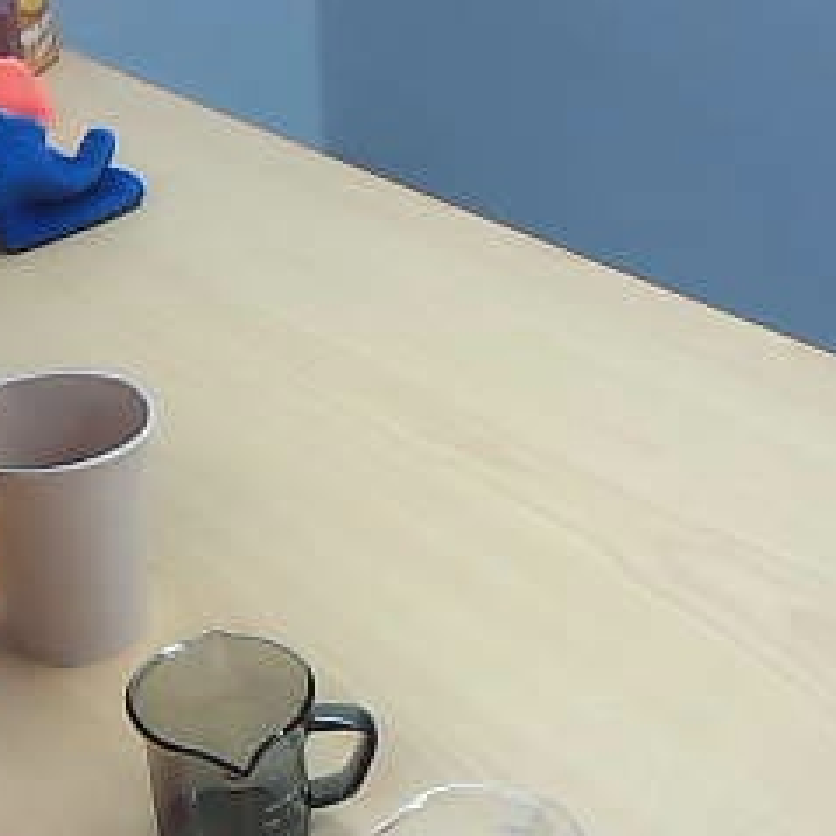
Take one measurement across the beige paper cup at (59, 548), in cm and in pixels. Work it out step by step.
Physical span ≈ 11.1 cm
Edge pixels: (59, 372), (59, 662)
Span in the image = 662 − 372 = 290 px
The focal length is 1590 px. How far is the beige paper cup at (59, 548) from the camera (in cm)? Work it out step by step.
Depth = focal length × physical span ÷ span in the image = 1590 × 11.1 ÷ 290 = 60.9 cm
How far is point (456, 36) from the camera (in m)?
2.285
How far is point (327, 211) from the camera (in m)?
0.960
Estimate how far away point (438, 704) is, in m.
0.585
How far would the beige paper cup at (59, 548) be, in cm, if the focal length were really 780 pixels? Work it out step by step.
Depth = focal length × physical span ÷ span in the image = 780 × 11.1 ÷ 290 = 29.9 cm
